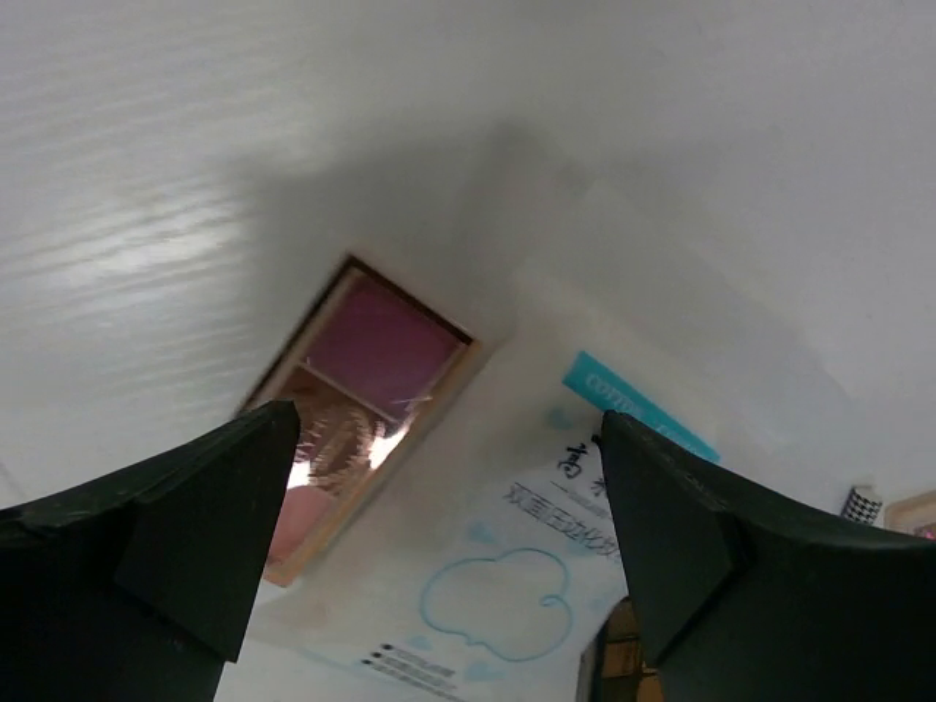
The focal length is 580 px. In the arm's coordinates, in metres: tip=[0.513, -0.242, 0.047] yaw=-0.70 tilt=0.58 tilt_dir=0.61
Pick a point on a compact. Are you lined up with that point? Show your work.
Compact: at (367, 395)
Spot straight below the gripper: (437, 394)
Error right in the picture ≈ -0.021 m
Error up in the picture ≈ -0.002 m
Picture right, in the arm's axes = (cos(yaw), sin(yaw)) = (cos(-0.70), sin(-0.70)) = (0.765, -0.644)
Picture up, in the arm's axes = (-sin(yaw), cos(yaw)) = (0.644, 0.765)
Move = error right × picture right + error up × picture up = -0.021 × (0.765, -0.644) + (-0.002) × (0.644, 0.765) = (-0.017, 0.012) m
Goal = tip + move = (0.513, -0.242) + (-0.017, 0.012) = (0.496, -0.230) m
Distance to move = √((-0.017)² + 0.012²) = 0.021 m
Lined up (within 0.02 m)? 0.021 ≥ 0.02, so no
